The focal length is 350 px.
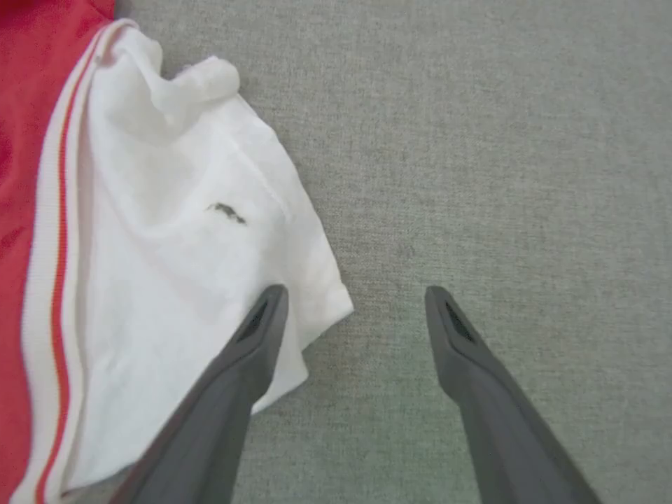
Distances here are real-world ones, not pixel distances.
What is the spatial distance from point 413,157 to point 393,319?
0.067m

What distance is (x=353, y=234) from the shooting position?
13.0cm

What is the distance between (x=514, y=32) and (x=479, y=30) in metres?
0.019

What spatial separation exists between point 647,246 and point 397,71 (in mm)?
132

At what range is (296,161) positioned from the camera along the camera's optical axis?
0.138 metres

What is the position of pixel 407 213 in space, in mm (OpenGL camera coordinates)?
(28, 15, -134)

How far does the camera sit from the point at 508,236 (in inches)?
5.23

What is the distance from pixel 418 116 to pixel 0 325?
0.552 feet

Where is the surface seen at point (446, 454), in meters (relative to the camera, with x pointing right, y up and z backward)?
(0.039, -0.070, -0.111)

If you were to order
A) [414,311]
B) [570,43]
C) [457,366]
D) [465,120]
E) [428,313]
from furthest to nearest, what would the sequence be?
[570,43], [465,120], [414,311], [428,313], [457,366]

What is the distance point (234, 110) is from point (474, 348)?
0.118 meters

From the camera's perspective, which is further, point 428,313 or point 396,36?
point 396,36

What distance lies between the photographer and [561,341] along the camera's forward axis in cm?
12.2

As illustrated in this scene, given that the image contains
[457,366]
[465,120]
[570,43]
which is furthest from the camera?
[570,43]

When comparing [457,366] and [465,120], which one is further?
[465,120]

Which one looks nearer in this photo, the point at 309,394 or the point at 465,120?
the point at 309,394

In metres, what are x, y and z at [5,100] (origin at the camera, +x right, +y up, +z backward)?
(-0.116, 0.053, -0.127)

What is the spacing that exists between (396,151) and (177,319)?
0.102 meters

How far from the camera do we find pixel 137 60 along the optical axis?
0.124m

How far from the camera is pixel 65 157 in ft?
0.393

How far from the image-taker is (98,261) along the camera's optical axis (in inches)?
4.64

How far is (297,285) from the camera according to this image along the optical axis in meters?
0.120

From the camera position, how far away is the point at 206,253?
0.353 feet
